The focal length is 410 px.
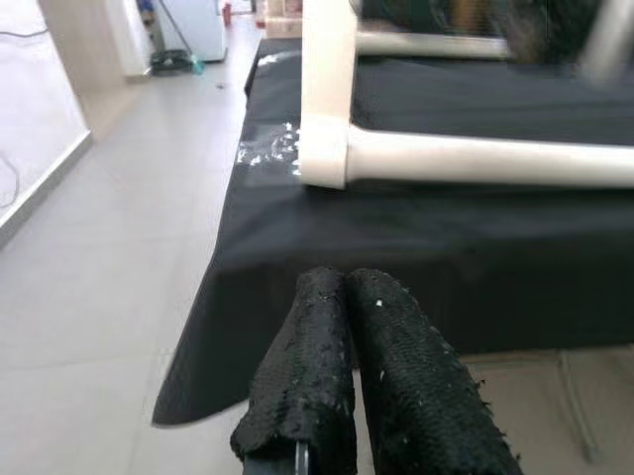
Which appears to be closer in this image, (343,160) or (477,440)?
(477,440)

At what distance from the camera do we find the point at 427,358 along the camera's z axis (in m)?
0.06

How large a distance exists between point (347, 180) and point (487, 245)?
0.12 metres

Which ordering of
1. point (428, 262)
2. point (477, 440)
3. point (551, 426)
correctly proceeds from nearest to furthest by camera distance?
point (477, 440)
point (428, 262)
point (551, 426)

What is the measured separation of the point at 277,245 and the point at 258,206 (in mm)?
57

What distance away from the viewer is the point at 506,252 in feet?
0.94

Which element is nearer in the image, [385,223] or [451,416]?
[451,416]

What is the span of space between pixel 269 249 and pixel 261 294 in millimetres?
34

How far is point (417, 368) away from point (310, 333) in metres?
0.02

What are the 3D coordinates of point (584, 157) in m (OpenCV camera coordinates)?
(0.211, -0.064, 0.322)

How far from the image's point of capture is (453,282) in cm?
28.9

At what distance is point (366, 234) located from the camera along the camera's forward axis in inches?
11.83

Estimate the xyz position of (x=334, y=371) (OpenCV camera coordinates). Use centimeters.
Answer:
(0.2, 2.1, 6.3)

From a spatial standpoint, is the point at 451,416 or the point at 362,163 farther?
the point at 362,163

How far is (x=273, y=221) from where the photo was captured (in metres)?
0.32

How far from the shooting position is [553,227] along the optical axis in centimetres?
30.0

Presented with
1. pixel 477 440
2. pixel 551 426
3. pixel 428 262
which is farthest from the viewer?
pixel 551 426

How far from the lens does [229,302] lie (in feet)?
0.96

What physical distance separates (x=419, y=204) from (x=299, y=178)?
3.96 inches

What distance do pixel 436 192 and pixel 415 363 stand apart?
29.2 cm

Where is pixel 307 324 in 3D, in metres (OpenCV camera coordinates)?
(-0.002, 0.015, 0.072)

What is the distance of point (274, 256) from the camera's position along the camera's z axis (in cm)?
29.7

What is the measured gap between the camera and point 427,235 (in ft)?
0.97
